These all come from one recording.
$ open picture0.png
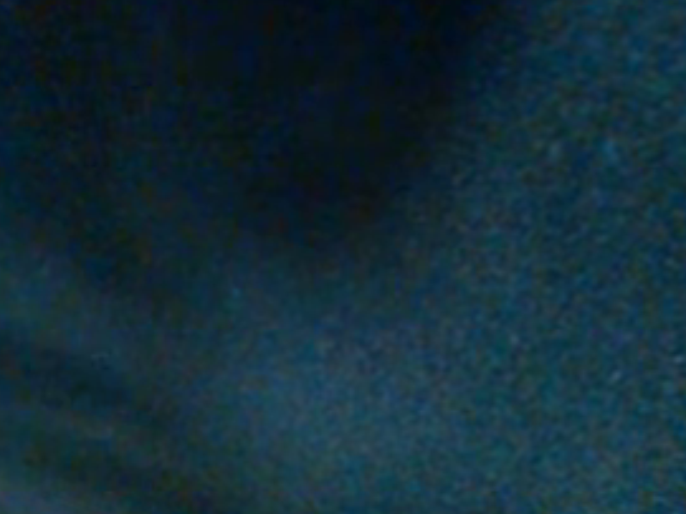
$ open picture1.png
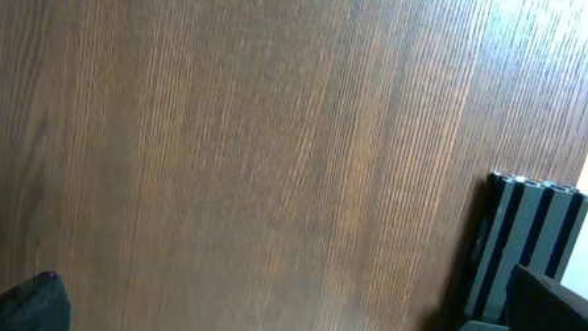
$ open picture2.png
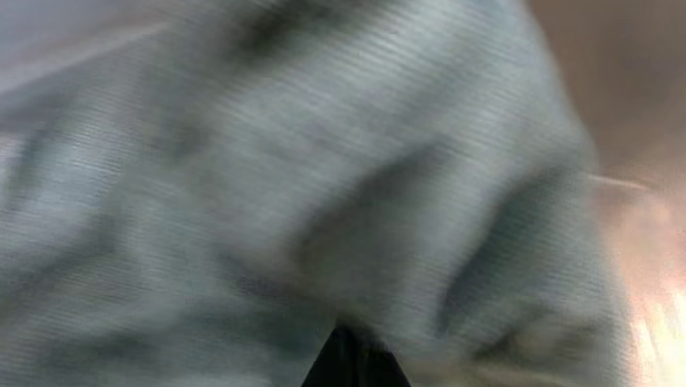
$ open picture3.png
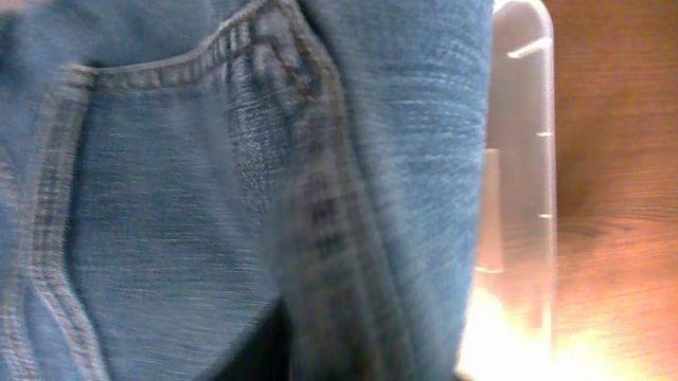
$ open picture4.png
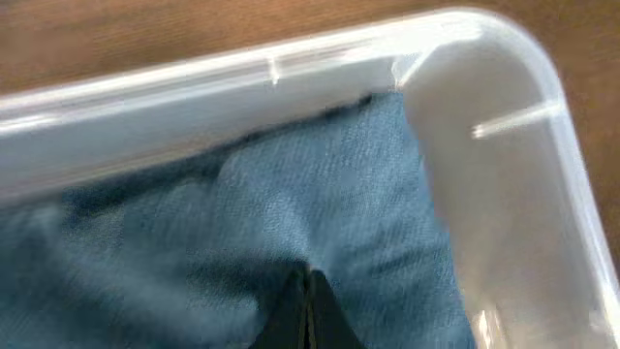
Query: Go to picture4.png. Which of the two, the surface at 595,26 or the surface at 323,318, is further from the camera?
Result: The surface at 595,26 is the more distant one.
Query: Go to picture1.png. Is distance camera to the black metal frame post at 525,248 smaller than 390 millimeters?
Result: yes
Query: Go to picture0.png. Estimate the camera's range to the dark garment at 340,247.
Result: Around 91 millimeters.
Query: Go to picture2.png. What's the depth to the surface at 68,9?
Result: Its depth is about 171 millimeters.
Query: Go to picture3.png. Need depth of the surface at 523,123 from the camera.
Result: Its depth is about 224 millimeters.
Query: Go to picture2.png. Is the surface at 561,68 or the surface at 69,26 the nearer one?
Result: It looks like the surface at 69,26 is nearer.
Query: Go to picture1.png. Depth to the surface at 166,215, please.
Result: About 319 millimeters from the camera.
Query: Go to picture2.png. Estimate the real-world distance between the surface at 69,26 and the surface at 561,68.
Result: Around 210 millimeters.
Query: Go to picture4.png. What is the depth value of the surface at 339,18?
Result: Looks like 217 millimeters.
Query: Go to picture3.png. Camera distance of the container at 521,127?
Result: Looks like 225 millimeters.
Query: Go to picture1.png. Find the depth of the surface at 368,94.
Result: Looks like 296 millimeters.
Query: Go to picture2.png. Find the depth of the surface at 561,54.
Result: It's roughly 208 millimeters from the lens.
